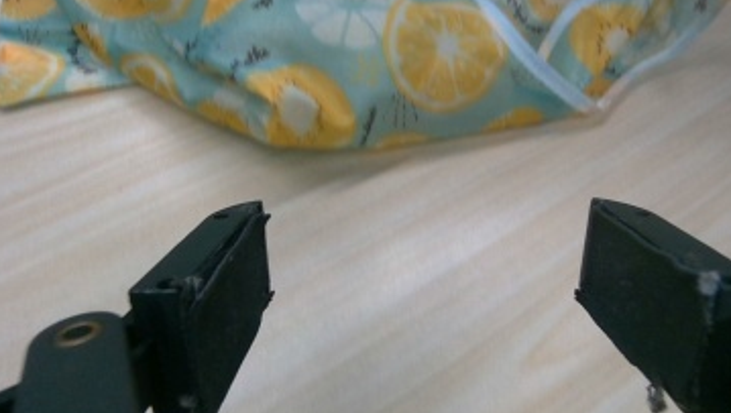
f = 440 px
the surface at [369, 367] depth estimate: 148 mm.
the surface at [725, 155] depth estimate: 203 mm.
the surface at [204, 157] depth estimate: 194 mm.
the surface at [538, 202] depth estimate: 186 mm.
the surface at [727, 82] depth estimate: 230 mm.
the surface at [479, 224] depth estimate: 179 mm.
